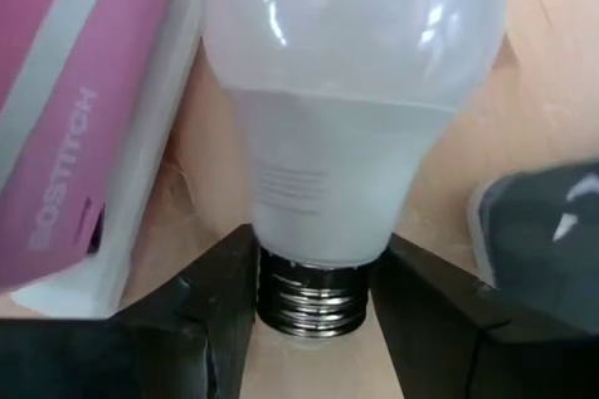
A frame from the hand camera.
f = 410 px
- How far would I have to move to get from the frosted white lightbulb at pixel (354, 29) to the pink stapler at pixel (22, 39) in a straight line? Tell me briefly.
- Just about 50 millimeters.
- Could you tell me how long the shiny silver socket is in the real world? Tell me briefly.
- 24 millimeters.
- Is the shiny silver socket or is the pink stapler the farther one from the camera? Tell me briefly.
- Probably the shiny silver socket.
